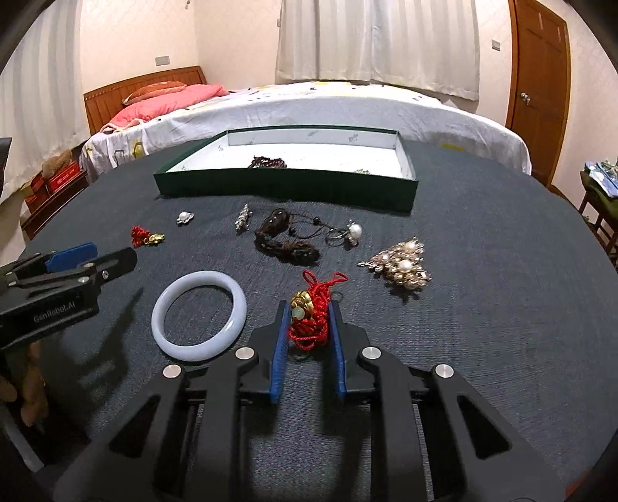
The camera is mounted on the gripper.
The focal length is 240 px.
> Compare the depth of the green box located at 286,189 and the pearl brooch located at 401,265; which is closer to the camera?
pearl brooch
> Compare the depth of the spot at 239,276 and the spot at 329,414; which is closer to the camera?
spot at 329,414
> Compare the depth of the spot at 423,399 and the red knot charm located at 309,319; which is closer to the camera?
spot at 423,399
> Compare the depth of the spot at 466,97 and the spot at 399,272; which is closer to the camera?
spot at 399,272
> Compare the depth of the spot at 369,104 and the spot at 415,253; which is closer to the camera?
spot at 415,253
